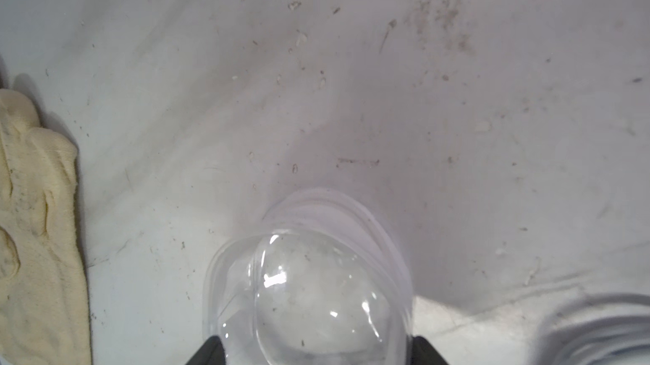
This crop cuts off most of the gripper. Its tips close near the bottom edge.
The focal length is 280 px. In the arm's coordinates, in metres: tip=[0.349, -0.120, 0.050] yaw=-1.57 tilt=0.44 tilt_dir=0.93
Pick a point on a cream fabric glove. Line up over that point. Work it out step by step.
Cream fabric glove: at (11, 160)
Spot straight below the gripper: (341, 309)
Offset right in the image ≈ -0.209 m
Offset up in the image ≈ 0.052 m
Image right, in the arm's axes = (cos(yaw), sin(yaw)) = (cos(-1.57), sin(-1.57)) = (0.001, -1.000)
Image up, in the arm's axes = (-sin(yaw), cos(yaw)) = (1.000, 0.001)
Move = offset right × image right + offset up × image up = -0.209 × (0.001, -1.000) + 0.052 × (1.000, 0.001) = (0.052, 0.209) m
New position = tip + move = (0.349, -0.120) + (0.052, 0.209) = (0.401, 0.089) m
Length of the move = √(0.052² + 0.209²) = 0.215 m
Lined up to begin with (within 0.02 m)? 0.215 ≥ 0.02, so no
